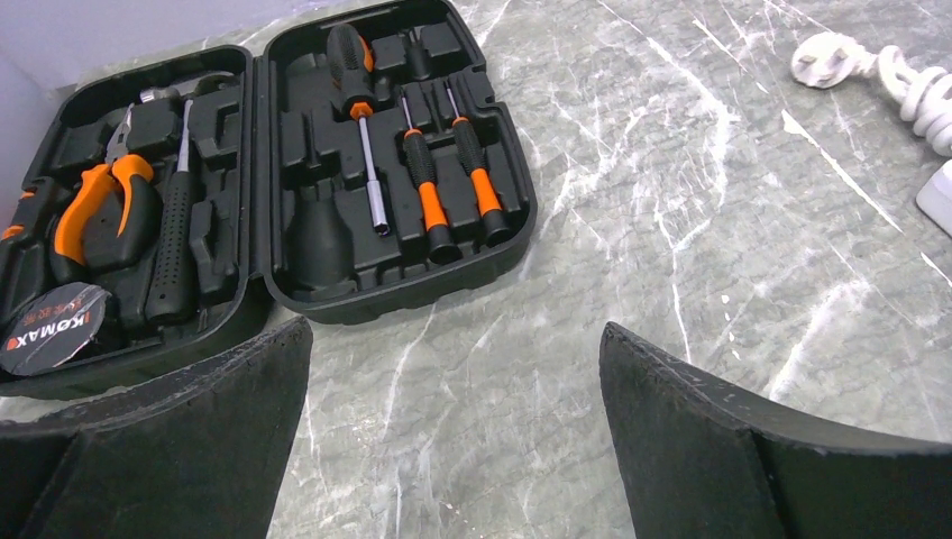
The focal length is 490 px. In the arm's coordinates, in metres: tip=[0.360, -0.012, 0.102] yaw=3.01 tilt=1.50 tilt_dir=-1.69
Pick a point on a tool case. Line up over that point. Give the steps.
Tool case: pixel (285, 244)
Where the gripper would land: (488, 422)
Error right in the image ≈ -0.104 m
Error up in the image ≈ 0.088 m
Image right, in the arm's axes = (cos(yaw), sin(yaw)) = (cos(3.01), sin(3.01)) = (-0.991, 0.131)
Image up, in the arm's axes = (-sin(yaw), cos(yaw)) = (-0.131, -0.991)
Move = error right × image right + error up × image up = -0.104 × (-0.991, 0.131) + 0.088 × (-0.131, -0.991) = (0.092, -0.101) m
Goal = tip + move = (0.360, -0.012) + (0.092, -0.101) = (0.452, -0.113) m
Length of the move = √(0.092² + (-0.101)²) = 0.137 m
Lined up before the move (within 0.02 m)? 0.137 ≥ 0.02, so no
